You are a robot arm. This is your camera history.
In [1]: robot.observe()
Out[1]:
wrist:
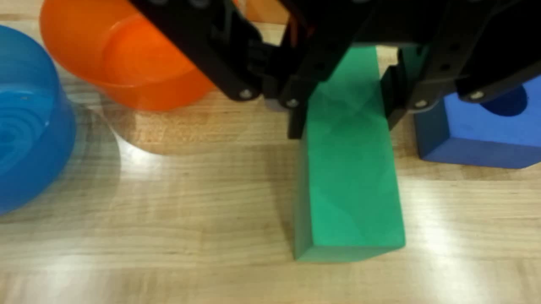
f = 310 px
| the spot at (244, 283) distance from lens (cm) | 19.2 |
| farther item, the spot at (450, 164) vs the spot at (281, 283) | spot at (450, 164) |
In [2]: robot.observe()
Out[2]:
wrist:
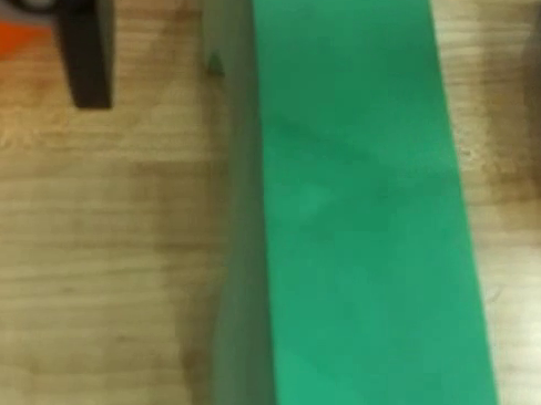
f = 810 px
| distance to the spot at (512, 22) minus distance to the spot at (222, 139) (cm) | 4.3 |
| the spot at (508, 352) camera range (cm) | 26.7 |
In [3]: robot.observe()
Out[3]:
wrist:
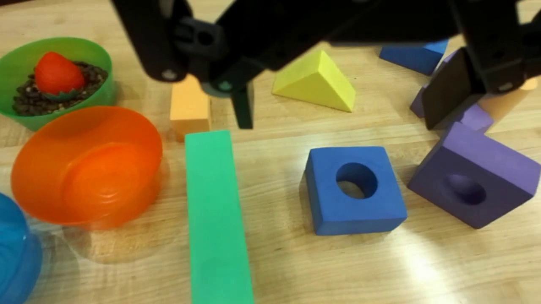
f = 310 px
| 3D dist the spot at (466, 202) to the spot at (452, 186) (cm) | 1.9 |
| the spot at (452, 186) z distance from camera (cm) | 31.4 |
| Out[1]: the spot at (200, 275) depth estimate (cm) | 19.3 |
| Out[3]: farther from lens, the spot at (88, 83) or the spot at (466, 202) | spot at (88, 83) |
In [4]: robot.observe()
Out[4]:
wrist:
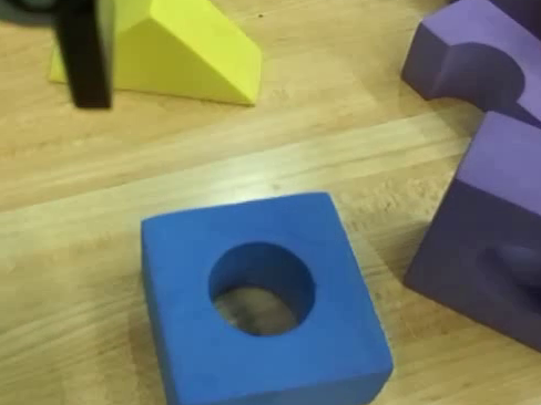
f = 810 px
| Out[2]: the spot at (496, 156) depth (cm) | 29.3 |
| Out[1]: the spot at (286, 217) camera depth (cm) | 20.7 |
